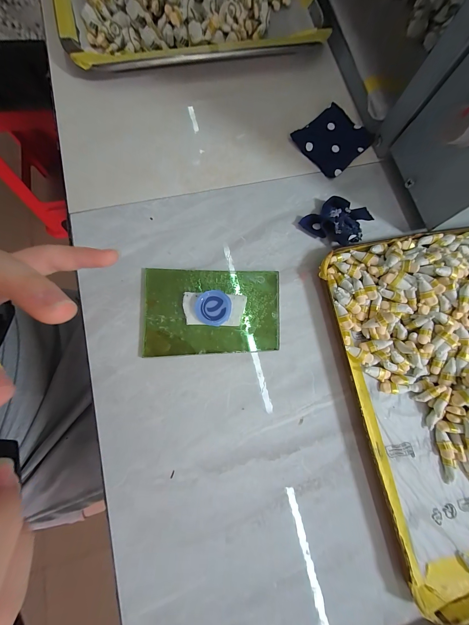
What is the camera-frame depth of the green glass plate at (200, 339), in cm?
17.8
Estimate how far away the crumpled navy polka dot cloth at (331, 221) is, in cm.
19.7
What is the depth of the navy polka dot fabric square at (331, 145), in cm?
22.1
